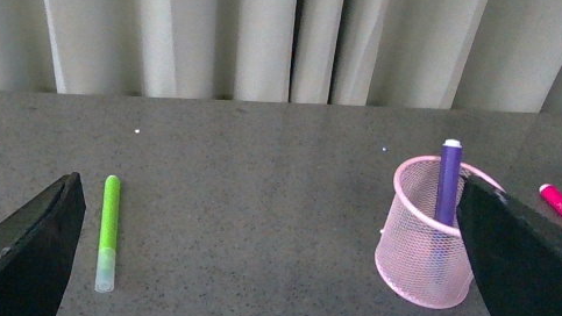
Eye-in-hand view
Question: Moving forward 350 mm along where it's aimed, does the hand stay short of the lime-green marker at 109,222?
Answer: nope

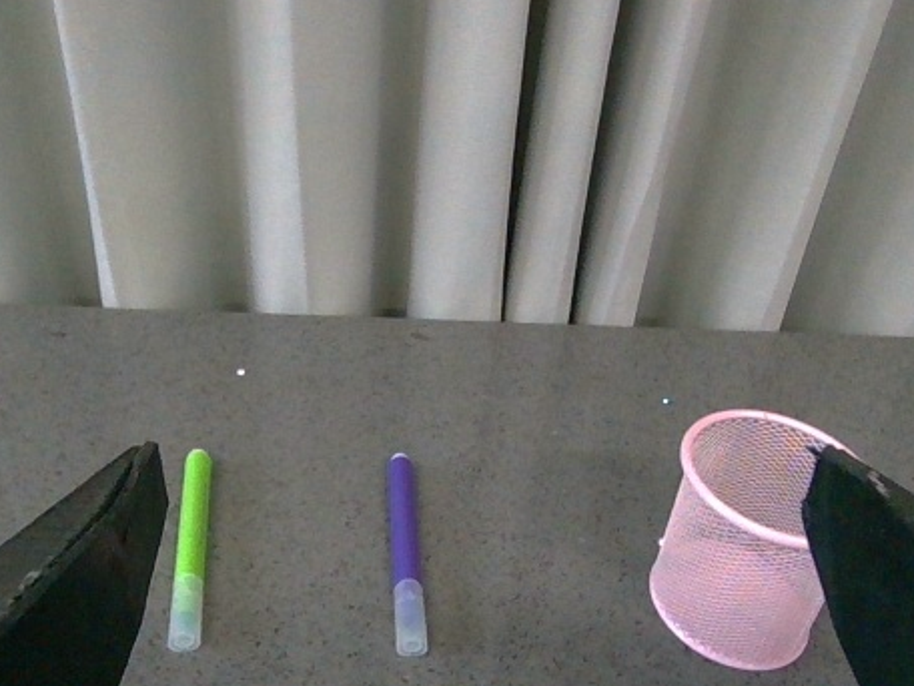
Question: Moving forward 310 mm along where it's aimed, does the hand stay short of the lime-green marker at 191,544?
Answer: nope

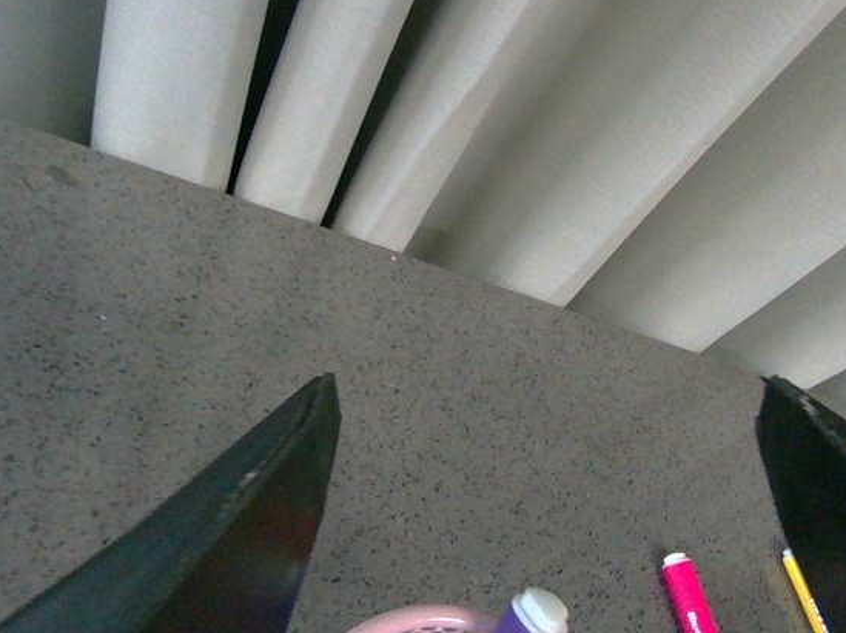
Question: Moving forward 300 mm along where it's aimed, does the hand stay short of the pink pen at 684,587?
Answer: nope

